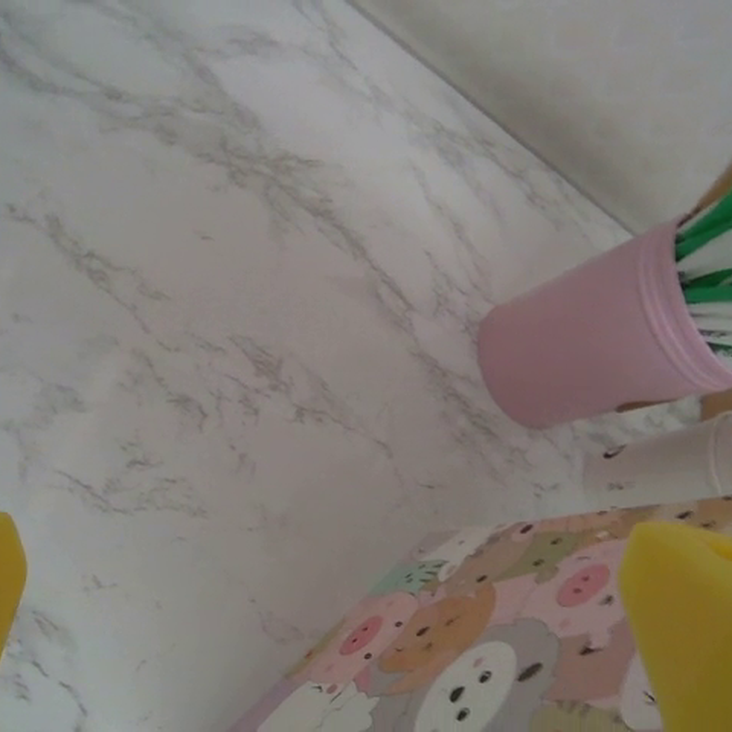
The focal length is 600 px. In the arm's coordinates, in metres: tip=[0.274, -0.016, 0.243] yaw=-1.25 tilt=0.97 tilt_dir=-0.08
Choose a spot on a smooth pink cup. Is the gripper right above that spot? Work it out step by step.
Smooth pink cup: pixel (586, 343)
Going straight down, the gripper lands at: (83, 567)
Gap right in the image ≈ 0.274 m
Gap up in the image ≈ 0.143 m
Image right, in the arm's axes = (cos(yaw), sin(yaw)) = (cos(-1.25), sin(-1.25)) = (0.315, -0.949)
Image up, in the arm's axes = (-sin(yaw), cos(yaw)) = (0.949, 0.315)
Move = gap right × image right + gap up × image up = 0.274 × (0.315, -0.949) + 0.143 × (0.949, 0.315) = (0.222, -0.215) m
Target = tip + move = (0.274, -0.016) + (0.222, -0.215) = (0.496, -0.231) m
Length of the move = √(0.222² + (-0.215)²) = 0.309 m
Lined up (within 0.02 m)? 0.309 ≥ 0.02, so no
